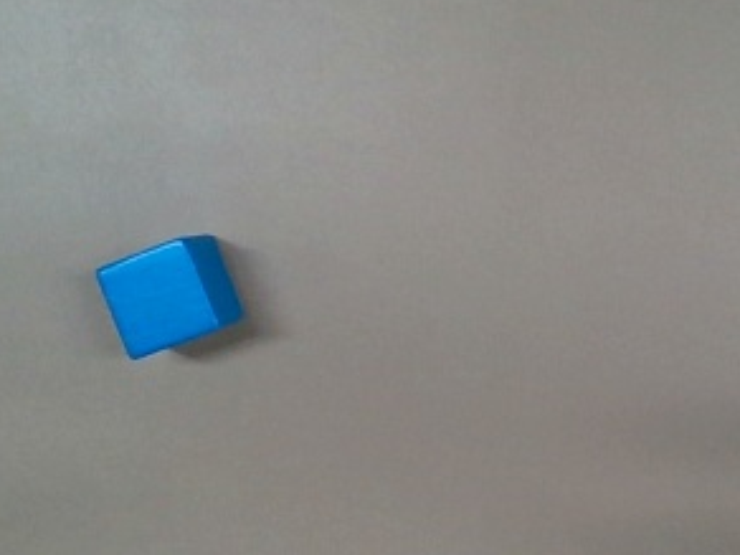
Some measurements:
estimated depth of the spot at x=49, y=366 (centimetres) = 57
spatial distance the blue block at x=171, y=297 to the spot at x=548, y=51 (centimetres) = 23
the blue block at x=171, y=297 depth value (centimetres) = 51
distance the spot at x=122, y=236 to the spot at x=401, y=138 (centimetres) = 16
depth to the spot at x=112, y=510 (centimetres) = 57
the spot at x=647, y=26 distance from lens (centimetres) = 51
